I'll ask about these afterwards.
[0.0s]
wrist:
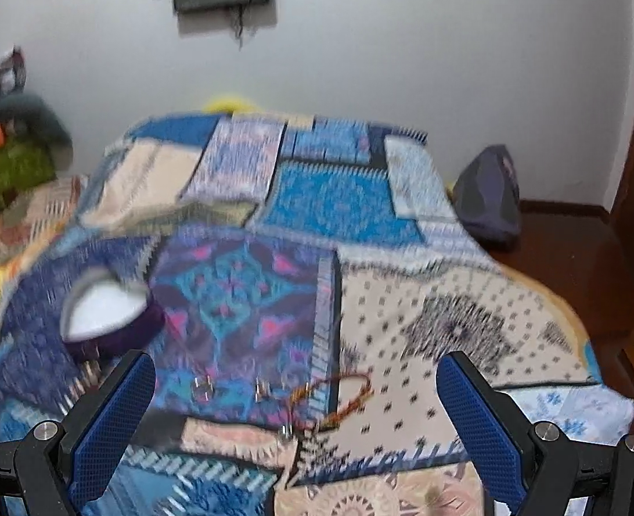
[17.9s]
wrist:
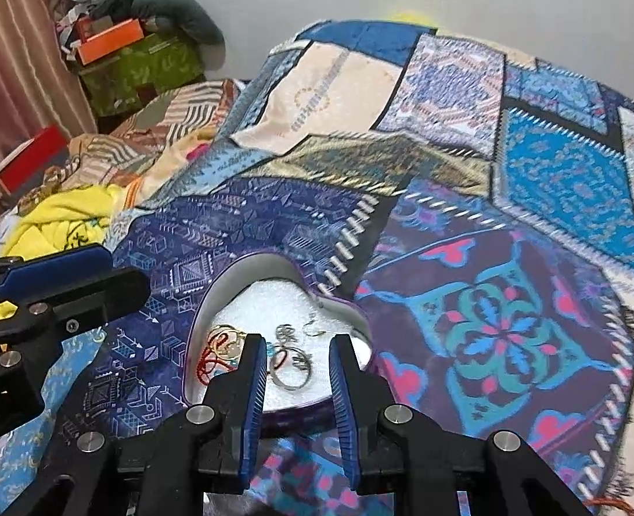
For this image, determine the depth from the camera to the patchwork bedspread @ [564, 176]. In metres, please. 0.383 metres
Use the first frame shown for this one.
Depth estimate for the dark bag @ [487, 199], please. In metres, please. 1.344 metres
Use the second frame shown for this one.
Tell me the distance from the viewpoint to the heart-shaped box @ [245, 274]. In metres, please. 0.209 metres
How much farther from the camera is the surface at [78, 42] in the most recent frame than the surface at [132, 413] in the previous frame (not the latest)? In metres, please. 1.035 metres
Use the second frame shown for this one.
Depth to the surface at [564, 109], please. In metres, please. 0.438 metres
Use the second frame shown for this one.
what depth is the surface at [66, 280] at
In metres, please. 0.126 metres
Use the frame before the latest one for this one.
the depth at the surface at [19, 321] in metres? 0.296 metres
